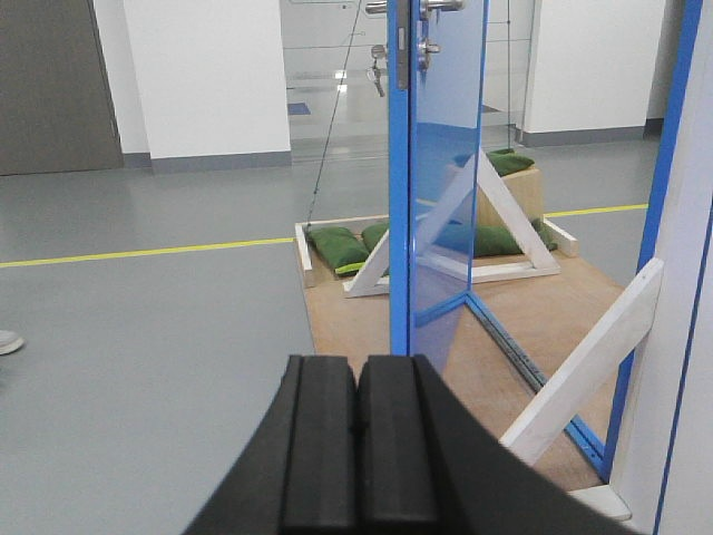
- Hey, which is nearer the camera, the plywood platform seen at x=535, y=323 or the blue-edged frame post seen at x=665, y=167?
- the blue-edged frame post
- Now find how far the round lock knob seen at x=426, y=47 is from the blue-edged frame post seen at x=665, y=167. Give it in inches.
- 18.0 in
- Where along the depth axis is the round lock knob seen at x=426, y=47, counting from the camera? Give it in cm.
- 94.7 cm
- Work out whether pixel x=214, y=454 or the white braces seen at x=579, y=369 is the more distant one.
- pixel x=214, y=454
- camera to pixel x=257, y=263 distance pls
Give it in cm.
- 248.6 cm
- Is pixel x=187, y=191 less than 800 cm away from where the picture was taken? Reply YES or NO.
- YES
